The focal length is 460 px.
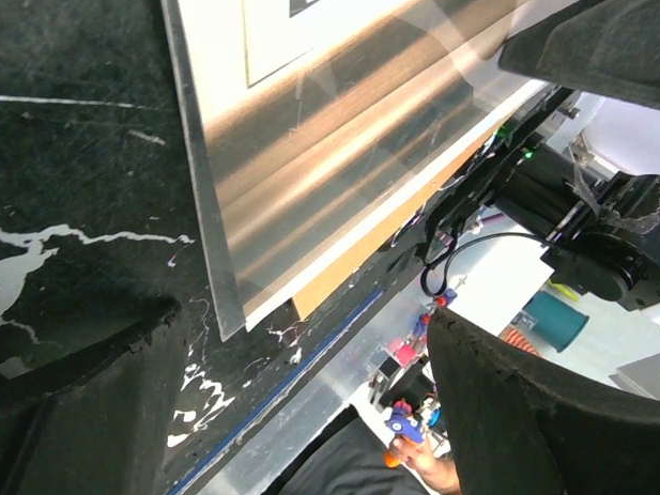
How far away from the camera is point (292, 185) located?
0.143 m

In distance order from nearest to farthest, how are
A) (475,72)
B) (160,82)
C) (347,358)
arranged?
(160,82)
(475,72)
(347,358)

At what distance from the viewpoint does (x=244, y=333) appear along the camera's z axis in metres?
0.205

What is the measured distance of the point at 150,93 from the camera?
87 millimetres

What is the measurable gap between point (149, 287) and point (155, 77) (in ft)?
0.208

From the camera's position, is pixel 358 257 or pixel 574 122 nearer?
pixel 358 257

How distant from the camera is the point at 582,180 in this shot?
34.3 cm

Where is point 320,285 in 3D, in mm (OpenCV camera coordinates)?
(-5, 19, 228)

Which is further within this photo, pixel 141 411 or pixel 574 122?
pixel 574 122

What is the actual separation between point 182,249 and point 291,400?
0.937ft

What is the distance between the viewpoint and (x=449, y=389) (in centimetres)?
12.4

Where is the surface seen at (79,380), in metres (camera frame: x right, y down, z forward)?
(-0.045, 0.024, 0.080)

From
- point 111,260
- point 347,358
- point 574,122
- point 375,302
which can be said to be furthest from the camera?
point 574,122

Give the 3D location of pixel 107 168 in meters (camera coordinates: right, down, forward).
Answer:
(-0.044, -0.016, 0.090)

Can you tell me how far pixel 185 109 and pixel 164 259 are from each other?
0.157 feet

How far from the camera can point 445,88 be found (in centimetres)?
18.3

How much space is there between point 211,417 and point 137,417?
6.37 inches

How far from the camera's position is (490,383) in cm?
9.6

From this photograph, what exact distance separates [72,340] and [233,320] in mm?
68

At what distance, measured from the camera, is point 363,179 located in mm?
181

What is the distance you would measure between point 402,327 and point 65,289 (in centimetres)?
57.3

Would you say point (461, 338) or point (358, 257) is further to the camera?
point (358, 257)

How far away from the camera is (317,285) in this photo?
22.5 cm
